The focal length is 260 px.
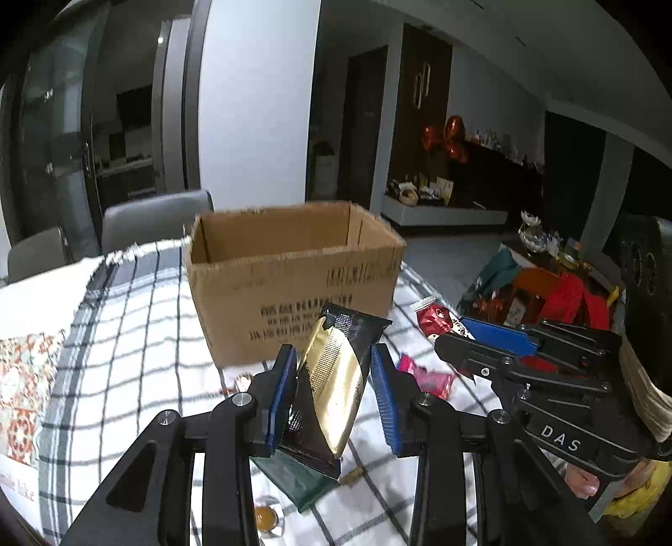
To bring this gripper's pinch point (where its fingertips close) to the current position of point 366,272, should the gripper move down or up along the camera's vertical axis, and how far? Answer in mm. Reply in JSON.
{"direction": "up", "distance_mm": 49}

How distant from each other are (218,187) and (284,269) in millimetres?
1242

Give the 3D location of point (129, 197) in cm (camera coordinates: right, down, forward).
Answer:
(-256.6, -111.2, 236.6)

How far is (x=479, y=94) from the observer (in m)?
2.090

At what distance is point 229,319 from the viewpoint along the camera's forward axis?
0.817 feet

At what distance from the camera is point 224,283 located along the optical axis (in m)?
0.224

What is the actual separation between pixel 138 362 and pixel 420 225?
8.961ft

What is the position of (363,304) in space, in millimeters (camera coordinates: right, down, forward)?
(36, 23, 307)

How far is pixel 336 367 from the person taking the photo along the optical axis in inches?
4.58

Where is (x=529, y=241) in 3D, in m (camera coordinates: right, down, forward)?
(1.512, -0.341, 1.541)

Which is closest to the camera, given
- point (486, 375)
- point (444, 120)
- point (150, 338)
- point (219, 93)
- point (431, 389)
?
point (486, 375)

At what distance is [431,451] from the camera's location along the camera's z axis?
0.056 metres

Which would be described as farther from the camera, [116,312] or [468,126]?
[468,126]

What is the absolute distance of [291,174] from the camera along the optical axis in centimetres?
134.3

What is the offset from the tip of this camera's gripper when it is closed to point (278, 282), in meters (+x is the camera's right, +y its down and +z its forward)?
(-0.052, -0.038, 0.114)

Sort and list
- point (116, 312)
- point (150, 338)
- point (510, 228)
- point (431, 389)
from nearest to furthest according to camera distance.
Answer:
1. point (431, 389)
2. point (150, 338)
3. point (116, 312)
4. point (510, 228)

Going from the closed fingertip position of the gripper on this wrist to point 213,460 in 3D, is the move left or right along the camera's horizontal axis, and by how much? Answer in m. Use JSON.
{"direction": "left", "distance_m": 0.031}

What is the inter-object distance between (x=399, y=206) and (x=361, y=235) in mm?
2077

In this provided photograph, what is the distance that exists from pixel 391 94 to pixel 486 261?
195.3 centimetres

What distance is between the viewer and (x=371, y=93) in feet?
7.545

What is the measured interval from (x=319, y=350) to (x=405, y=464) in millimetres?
193

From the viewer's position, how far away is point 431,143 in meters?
2.173

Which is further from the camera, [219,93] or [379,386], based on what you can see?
[219,93]

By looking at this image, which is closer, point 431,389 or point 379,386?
point 379,386

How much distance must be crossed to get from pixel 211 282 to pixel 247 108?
125.1 centimetres

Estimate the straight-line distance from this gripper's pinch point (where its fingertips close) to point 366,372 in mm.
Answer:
22

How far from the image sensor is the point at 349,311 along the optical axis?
0.456 feet
